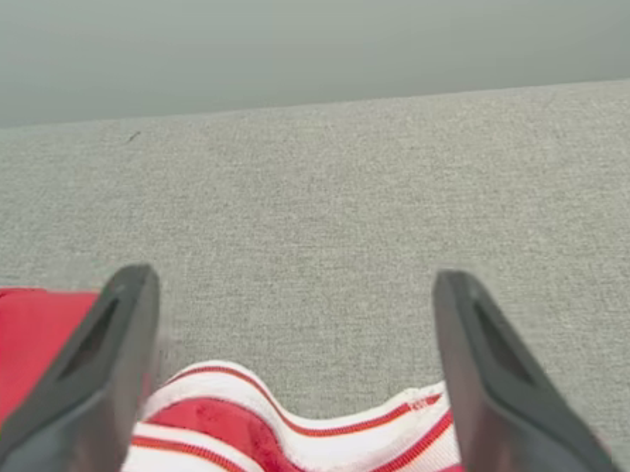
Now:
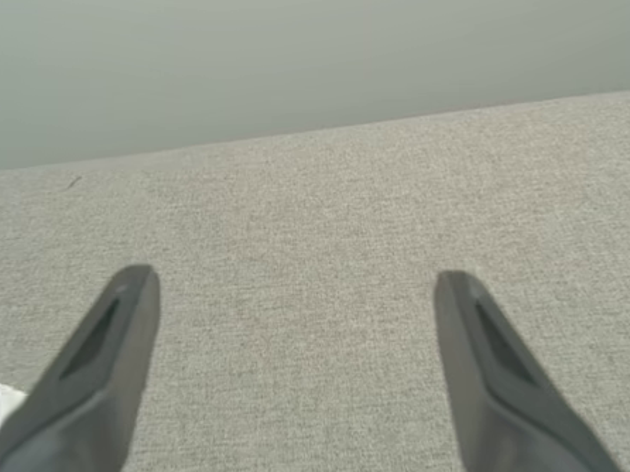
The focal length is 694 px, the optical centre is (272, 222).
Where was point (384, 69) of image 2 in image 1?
[441, 43]
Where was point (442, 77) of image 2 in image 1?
[500, 54]
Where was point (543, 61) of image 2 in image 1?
[604, 43]
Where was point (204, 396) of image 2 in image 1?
[265, 348]
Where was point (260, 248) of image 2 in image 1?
[321, 209]
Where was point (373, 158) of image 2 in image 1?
[434, 129]
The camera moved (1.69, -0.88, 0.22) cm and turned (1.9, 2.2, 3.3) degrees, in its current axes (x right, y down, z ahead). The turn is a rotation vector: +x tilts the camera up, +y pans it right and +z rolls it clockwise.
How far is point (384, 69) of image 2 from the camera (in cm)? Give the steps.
Match in image 1: (441, 43)
Lens distortion: small
Without the rotation = (441, 43) rotated by (-1.9, -2.2, -3.3) degrees = (402, 60)
Disparity in x = 402 - 384 = 18 px
Pixels from centre = 402 - 272 = 130 px
Depth = (focal length * move right - pixels from centre * move ahead) / disparity = (694 * 1.69 - 130 * 0.22) / 18 = (1172.86 - 28.6) / 18 = 1144.26 / 18 = 63.6 cm
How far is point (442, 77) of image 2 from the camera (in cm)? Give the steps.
Match in image 1: (500, 54)
Lens distortion: small
Without the rotation = (500, 54) rotated by (-1.9, -2.2, -3.3) degrees = (460, 68)
Disparity in x = 460 - 442 = 18 px
Pixels from centre = 460 - 272 = 188 px
Depth = (focal length * move right - pixels from centre * move ahead) / disparity = (694 * 1.69 - 188 * 0.22) / 18 = (1172.86 - 41.36) / 18 = 1131.5 / 18 = 62.9 cm
